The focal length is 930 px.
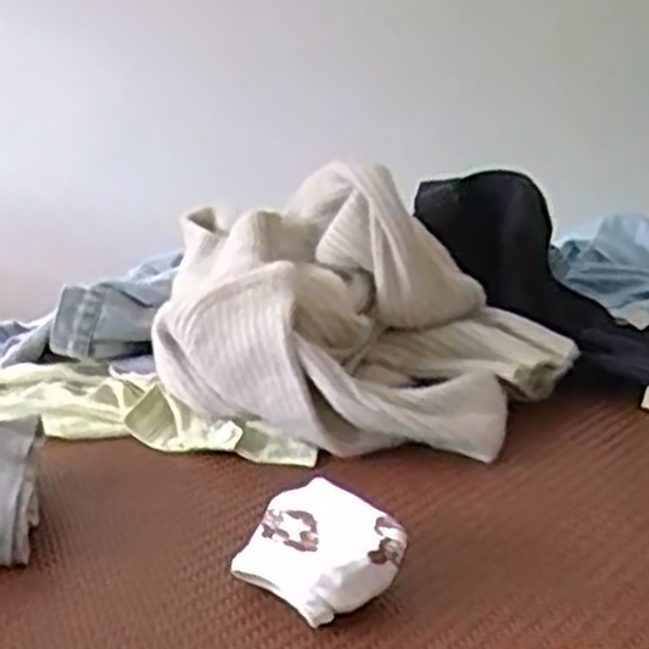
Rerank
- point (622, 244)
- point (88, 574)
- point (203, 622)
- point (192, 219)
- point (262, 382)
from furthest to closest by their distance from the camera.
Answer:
point (622, 244) → point (192, 219) → point (262, 382) → point (88, 574) → point (203, 622)

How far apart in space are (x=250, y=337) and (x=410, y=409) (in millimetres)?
131

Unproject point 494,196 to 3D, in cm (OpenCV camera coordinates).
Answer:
(15.8, -11.7, 88.5)

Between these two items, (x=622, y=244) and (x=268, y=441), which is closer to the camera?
(x=268, y=441)

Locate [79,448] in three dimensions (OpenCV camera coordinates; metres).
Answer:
(-0.201, 0.102, 0.750)

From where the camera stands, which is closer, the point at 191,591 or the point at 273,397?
the point at 191,591

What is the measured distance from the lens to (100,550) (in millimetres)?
601

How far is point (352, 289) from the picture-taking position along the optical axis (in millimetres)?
761

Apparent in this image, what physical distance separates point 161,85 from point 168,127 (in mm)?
64

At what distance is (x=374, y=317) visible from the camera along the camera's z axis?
2.521ft

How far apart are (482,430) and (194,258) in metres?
0.325

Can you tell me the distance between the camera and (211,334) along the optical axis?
707 millimetres

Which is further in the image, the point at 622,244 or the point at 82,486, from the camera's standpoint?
the point at 622,244

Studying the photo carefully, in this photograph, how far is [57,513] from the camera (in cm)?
65.2

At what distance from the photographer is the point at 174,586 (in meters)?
0.544

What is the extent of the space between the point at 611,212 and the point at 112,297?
1.793 ft

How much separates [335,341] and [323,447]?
93mm

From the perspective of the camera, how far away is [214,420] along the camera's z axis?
73.6cm

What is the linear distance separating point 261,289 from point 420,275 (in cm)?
14.4

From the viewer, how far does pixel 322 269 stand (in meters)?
0.776

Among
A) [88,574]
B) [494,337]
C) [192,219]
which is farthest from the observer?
[192,219]

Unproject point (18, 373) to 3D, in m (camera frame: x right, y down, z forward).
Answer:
(-0.283, 0.045, 0.855)

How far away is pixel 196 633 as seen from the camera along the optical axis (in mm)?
492
